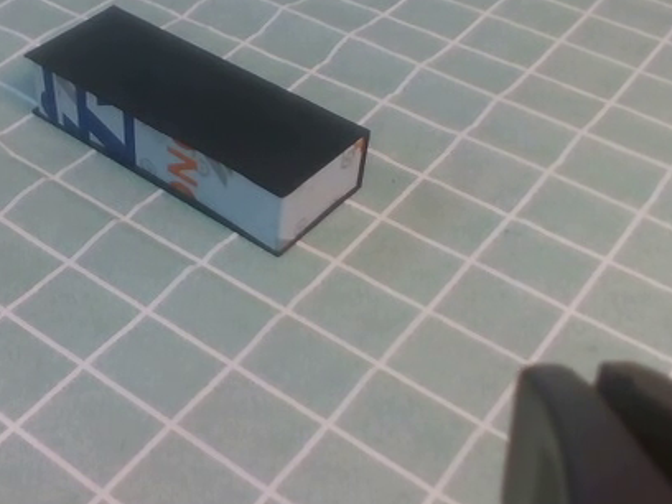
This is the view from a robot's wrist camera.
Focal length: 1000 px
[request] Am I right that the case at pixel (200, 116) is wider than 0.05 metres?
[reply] Yes
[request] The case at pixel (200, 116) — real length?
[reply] Roughly 18.7 centimetres
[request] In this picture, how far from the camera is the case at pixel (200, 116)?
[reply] Roughly 50.9 centimetres
